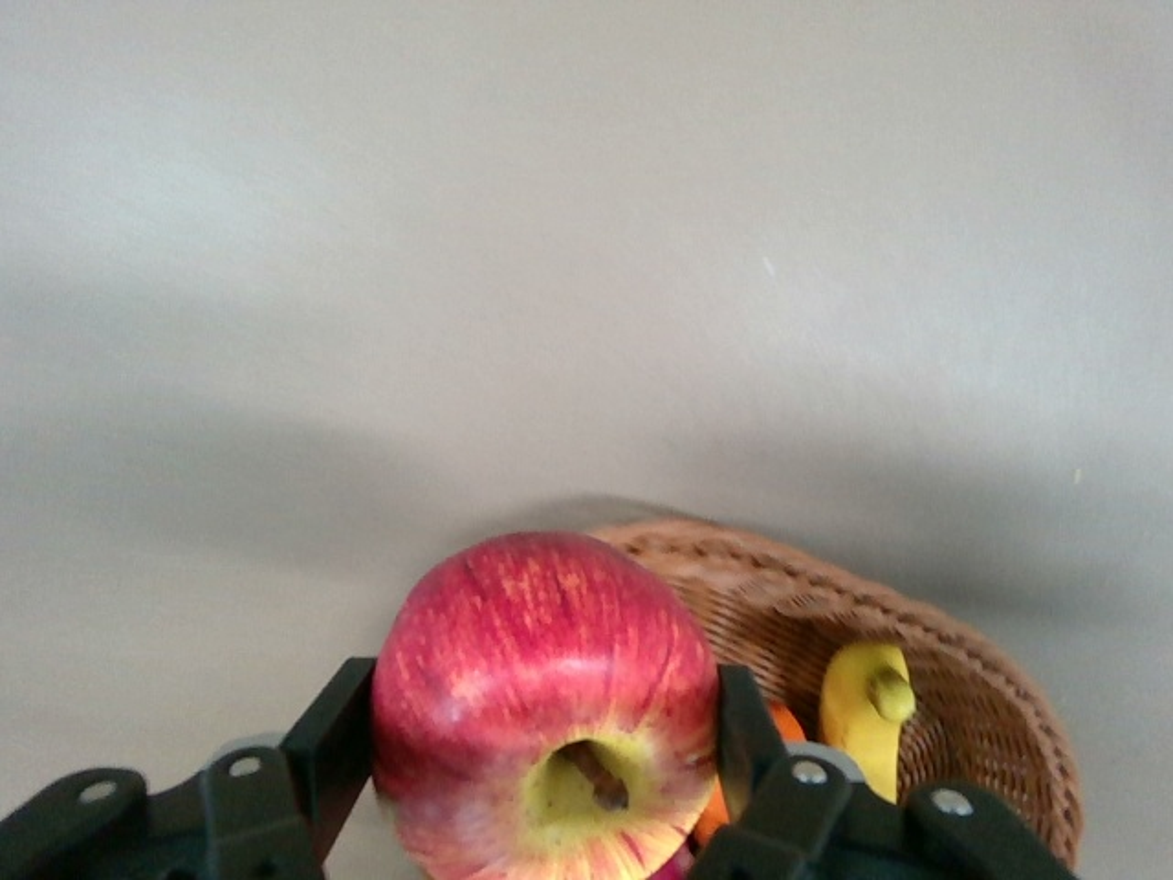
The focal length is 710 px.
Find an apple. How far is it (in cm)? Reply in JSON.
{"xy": [543, 692], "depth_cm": 11.7}
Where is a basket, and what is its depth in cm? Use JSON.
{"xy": [776, 609], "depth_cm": 36.4}
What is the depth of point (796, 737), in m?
0.329
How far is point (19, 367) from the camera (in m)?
0.341
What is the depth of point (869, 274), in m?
0.353
